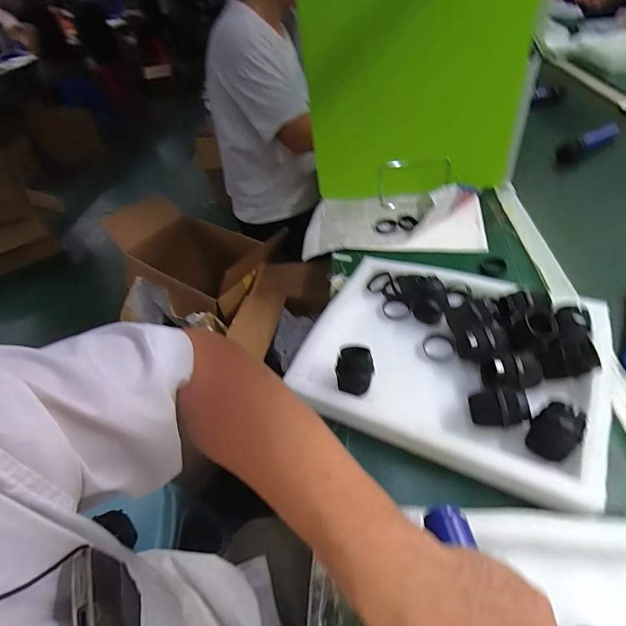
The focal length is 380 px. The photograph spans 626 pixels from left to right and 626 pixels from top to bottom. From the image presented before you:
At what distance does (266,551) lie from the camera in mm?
536

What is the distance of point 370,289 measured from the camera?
2.046 feet

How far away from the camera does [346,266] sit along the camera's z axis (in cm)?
74.2

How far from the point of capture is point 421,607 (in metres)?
0.20

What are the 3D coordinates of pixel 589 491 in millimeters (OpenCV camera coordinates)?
(262, 170, 361)

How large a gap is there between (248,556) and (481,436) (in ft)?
1.20

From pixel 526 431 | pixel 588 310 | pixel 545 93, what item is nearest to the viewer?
pixel 526 431

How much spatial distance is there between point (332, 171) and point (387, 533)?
115.9 centimetres

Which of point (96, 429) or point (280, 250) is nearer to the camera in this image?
point (96, 429)

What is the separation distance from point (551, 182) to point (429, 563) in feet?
3.28

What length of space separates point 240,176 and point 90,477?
3.573 feet

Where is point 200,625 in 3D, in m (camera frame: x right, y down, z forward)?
(-0.111, 0.311, 0.378)

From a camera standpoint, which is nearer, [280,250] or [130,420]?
[130,420]

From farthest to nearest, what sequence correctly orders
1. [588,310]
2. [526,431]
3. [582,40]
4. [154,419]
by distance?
[582,40], [588,310], [526,431], [154,419]

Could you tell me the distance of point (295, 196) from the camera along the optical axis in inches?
48.44

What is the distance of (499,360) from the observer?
17.68 inches

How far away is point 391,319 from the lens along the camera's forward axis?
58.1 cm

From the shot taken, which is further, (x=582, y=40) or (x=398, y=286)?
(x=582, y=40)

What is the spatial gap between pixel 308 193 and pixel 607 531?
3.631ft

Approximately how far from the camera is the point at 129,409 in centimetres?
24.1

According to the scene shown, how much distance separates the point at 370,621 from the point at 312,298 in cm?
80.4

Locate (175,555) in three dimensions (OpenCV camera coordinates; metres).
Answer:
(-0.168, 0.297, 0.466)

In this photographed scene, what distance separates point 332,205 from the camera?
2.858ft
